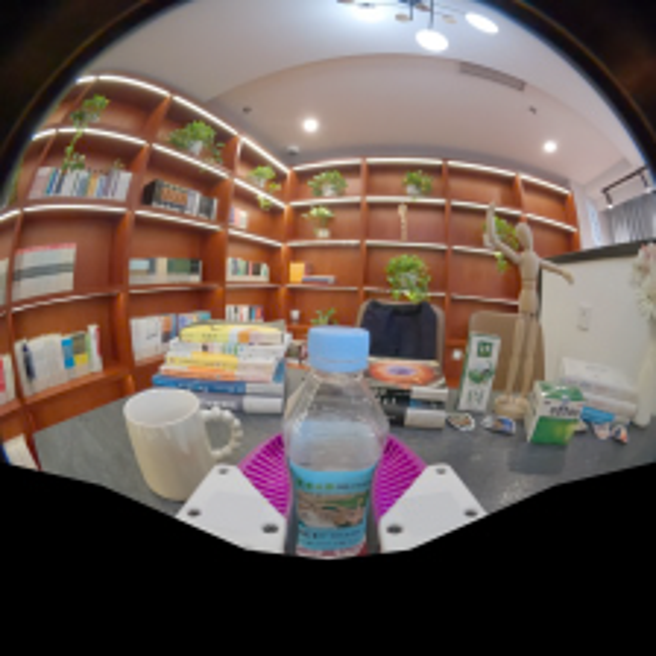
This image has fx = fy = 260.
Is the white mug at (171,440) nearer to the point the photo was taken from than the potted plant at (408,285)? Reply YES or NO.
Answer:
YES
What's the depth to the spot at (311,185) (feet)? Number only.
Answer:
7.5
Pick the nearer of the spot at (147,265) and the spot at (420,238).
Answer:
spot at (147,265)
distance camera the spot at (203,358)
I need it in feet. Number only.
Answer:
1.3
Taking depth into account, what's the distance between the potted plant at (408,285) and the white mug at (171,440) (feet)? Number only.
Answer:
6.9
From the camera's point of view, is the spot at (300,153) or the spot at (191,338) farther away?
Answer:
spot at (300,153)
